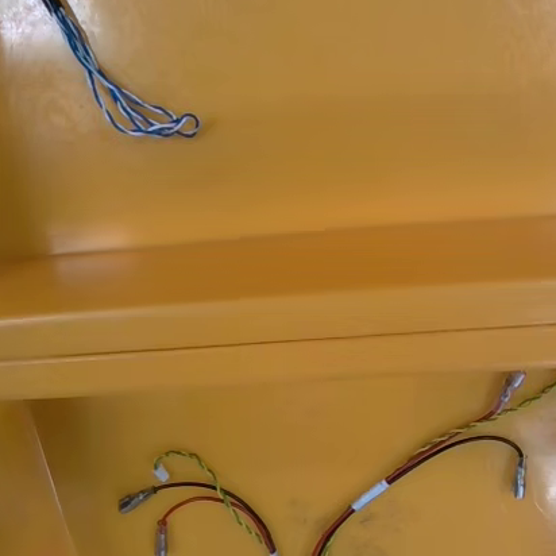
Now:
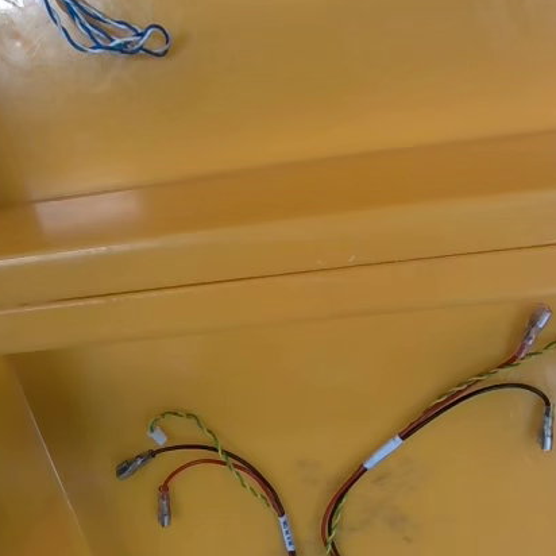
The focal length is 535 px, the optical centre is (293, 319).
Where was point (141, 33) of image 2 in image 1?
[176, 119]
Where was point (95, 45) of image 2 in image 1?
[135, 128]
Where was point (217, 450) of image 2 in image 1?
[216, 488]
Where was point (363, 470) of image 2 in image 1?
[351, 511]
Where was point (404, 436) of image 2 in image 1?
[390, 481]
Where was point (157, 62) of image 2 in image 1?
[186, 142]
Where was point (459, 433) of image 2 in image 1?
[440, 480]
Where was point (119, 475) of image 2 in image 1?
[121, 509]
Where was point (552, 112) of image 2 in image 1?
[528, 203]
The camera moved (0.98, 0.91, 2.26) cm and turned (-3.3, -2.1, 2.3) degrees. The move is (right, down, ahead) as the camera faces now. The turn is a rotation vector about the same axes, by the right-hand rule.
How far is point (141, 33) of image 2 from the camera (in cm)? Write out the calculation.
Same point in image 1: (176, 119)
Lens distortion: small
Without the rotation = (176, 119) rotated by (3.3, 2.1, -2.3) degrees = (185, 89)
Parallax in y = 89 - 33 = 56 px
Pixels from centre = 89 - 319 = -230 px
Depth = (focal length · move down - pixels from centre · move ahead) / parallax = (535 · 0.91 - (-230) · 2.26) / 56 = (486.85 - (-519.8)) / 56 = 1006.65 / 56 = 18.0 cm
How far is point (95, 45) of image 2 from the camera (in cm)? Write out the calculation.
Same point in image 1: (135, 128)
Lens distortion: small
Without the rotation = (135, 128) rotated by (3.3, 2.1, -2.3) degrees = (145, 101)
Parallax in y = 101 - 45 = 56 px
Pixels from centre = 101 - 319 = -218 px
Depth = (focal length · move down - pixels from centre · move ahead) / parallax = (535 · 0.91 - (-218) · 2.26) / 56 = (486.85 - (-492.68)) / 56 = 979.53 / 56 = 17.5 cm
